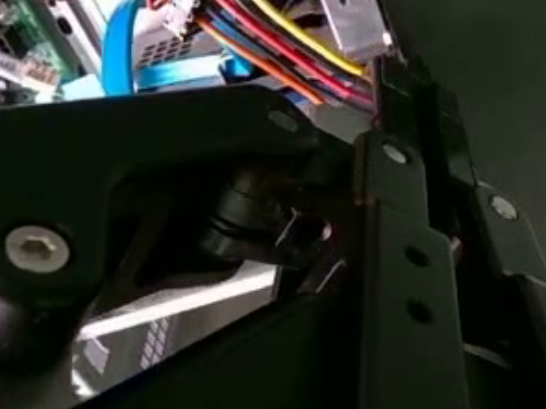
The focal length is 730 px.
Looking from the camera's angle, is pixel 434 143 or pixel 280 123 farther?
pixel 434 143

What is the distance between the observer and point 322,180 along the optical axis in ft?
0.38

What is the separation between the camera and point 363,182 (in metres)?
0.11

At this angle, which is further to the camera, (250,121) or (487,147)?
(487,147)

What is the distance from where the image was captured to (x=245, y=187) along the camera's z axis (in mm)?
109

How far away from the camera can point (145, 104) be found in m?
0.10

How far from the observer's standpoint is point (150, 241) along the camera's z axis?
4.07 inches

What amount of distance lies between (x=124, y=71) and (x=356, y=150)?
0.07 m

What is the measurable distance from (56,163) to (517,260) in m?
0.07

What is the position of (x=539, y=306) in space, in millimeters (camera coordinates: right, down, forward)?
(35, 14, 95)

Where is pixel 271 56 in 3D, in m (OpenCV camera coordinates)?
(0.000, -0.032, 0.157)

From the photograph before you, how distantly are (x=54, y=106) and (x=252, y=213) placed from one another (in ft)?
0.11

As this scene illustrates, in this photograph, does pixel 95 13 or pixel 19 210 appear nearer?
pixel 19 210

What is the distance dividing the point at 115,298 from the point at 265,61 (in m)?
0.07

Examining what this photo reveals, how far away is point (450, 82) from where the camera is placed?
0.17m

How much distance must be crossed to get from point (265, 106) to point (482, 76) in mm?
72

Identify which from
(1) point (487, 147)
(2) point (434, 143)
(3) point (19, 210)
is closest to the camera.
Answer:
(3) point (19, 210)

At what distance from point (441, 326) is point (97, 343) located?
0.20 metres

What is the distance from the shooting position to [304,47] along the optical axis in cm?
15.7

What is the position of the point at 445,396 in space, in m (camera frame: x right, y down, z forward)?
(0.017, 0.019, 0.073)

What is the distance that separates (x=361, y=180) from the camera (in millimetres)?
110

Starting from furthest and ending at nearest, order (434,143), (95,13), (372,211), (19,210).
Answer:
(95,13) > (434,143) > (372,211) > (19,210)

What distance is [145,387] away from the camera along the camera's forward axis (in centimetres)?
7.1
